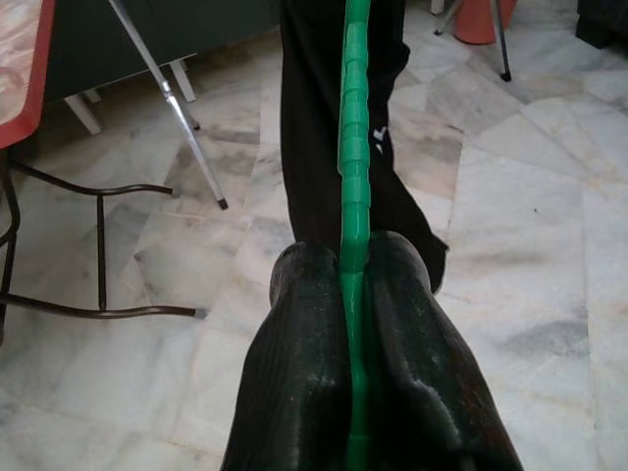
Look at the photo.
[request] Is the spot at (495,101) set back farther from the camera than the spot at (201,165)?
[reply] Yes
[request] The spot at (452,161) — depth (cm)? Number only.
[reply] 114.2
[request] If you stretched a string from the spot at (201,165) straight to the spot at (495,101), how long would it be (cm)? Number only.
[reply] 93.9
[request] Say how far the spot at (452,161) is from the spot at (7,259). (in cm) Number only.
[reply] 119.9
